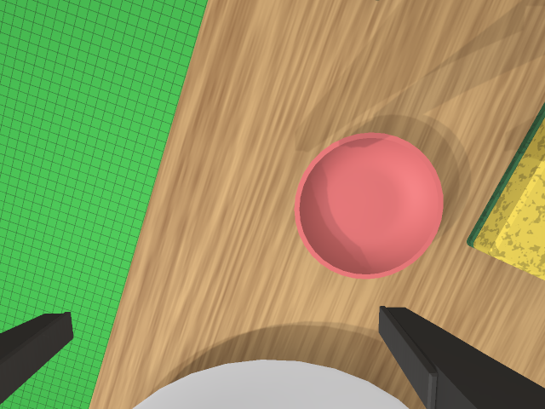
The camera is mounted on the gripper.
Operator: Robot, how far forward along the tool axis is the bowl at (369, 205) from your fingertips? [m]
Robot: That'd be 0.096 m.
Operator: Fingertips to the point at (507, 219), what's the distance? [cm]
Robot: Around 17.0 cm, I'd say.
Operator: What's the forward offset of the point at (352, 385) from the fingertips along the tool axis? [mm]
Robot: Around 79 mm to go.
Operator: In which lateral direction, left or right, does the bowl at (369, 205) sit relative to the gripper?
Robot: I'd say right.
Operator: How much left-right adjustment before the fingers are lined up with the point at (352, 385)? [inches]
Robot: About 2.7 in right, I think.
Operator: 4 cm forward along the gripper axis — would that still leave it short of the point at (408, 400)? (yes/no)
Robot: yes
